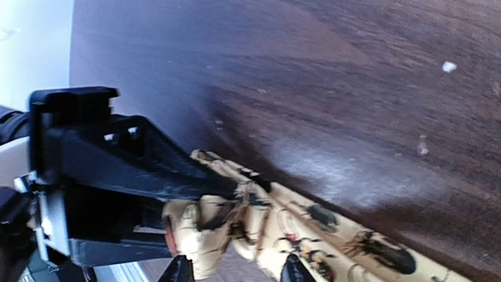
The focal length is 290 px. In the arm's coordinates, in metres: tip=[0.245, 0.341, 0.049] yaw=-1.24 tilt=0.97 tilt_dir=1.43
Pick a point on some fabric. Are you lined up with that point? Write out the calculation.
Fabric: pixel (370, 276)
Where the gripper would land if it went straight down: (291, 242)
Offset right in the picture ≈ 0.038 m
Offset up in the picture ≈ -0.001 m
Picture right, in the arm's axes = (cos(yaw), sin(yaw)) = (cos(-1.24), sin(-1.24)) = (0.325, -0.946)
Picture up, in the arm's axes = (-sin(yaw), cos(yaw)) = (0.946, 0.325)
Move = offset right × picture right + offset up × picture up = 0.038 × (0.325, -0.946) + (-0.001) × (0.946, 0.325) = (0.011, -0.036) m
New position = tip + move = (0.245, 0.341) + (0.011, -0.036) = (0.256, 0.305) m
Distance to move = √(0.011² + (-0.036)²) = 0.038 m
Lined up (within 0.02 m)? 0.038 ≥ 0.02, so no
